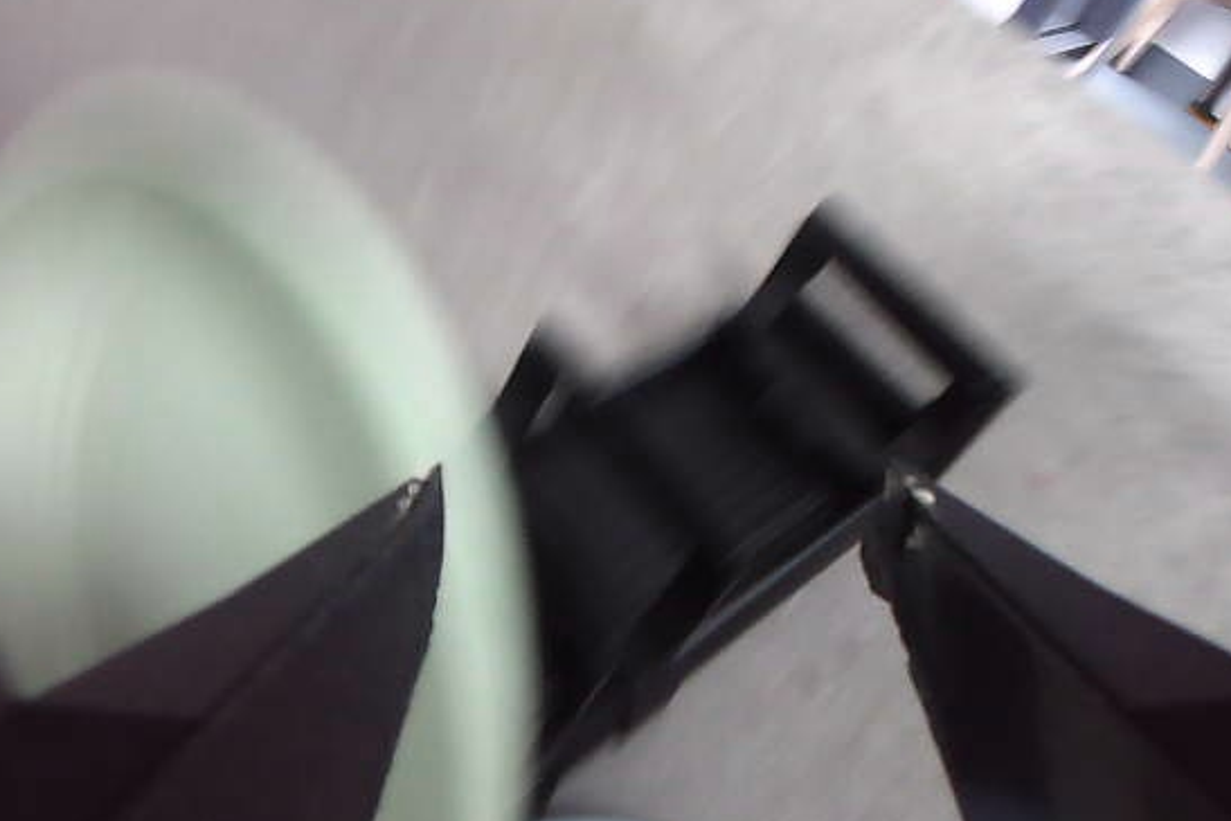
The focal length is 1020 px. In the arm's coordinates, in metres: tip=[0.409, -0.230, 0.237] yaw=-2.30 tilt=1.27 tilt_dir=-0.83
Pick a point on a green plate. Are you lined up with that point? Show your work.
Green plate: at (199, 408)
Spot straight below the gripper: (516, 802)
Gap right in the image ~ -0.083 m
Gap up in the image ~ 0.084 m
Image right, in the arm's axes = (cos(yaw), sin(yaw)) = (cos(-2.30), sin(-2.30)) = (-0.666, -0.746)
Image up, in the arm's axes = (-sin(yaw), cos(yaw)) = (0.746, -0.666)
Move = gap right * image right + gap up * image up = -0.083 * (-0.666, -0.746) + 0.084 * (0.746, -0.666) = (0.118, 0.006) m
New position = tip + move = (0.409, -0.230) + (0.118, 0.006) = (0.527, -0.224) m
Distance to move = sqrt(0.118**2 + 0.006**2) = 0.118 m
Lined up (within 0.02 m)? 0.118 >= 0.02, so no
